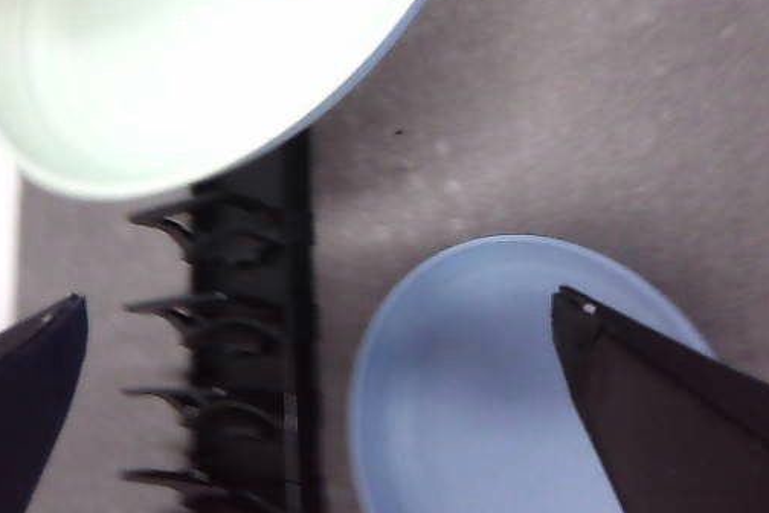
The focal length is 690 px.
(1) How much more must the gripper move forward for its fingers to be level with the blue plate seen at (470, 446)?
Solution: 18.2 centimetres ahead.
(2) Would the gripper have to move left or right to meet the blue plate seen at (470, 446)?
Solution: Right, judging by the image.
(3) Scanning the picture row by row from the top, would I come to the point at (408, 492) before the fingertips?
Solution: No.
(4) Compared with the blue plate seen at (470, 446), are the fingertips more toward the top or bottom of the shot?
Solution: The fingertips are nearer the top of the shot than the blue plate seen at (470, 446).
